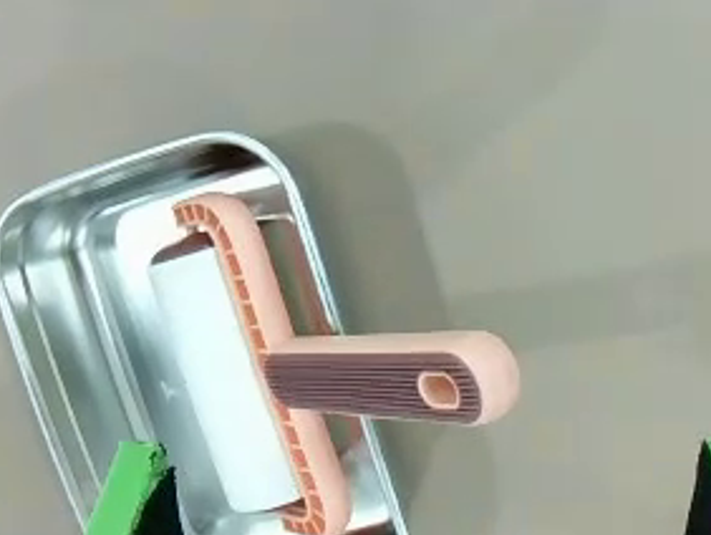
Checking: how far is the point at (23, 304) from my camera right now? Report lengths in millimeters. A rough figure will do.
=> Approximately 345 millimetres.
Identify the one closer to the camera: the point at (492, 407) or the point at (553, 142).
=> The point at (492, 407).
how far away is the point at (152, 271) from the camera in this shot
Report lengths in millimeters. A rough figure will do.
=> Approximately 331 millimetres.
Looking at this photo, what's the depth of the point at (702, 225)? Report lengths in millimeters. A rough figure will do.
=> Approximately 333 millimetres.
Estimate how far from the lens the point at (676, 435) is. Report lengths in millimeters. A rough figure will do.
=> Approximately 349 millimetres.
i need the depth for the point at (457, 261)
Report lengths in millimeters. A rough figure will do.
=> Approximately 356 millimetres.
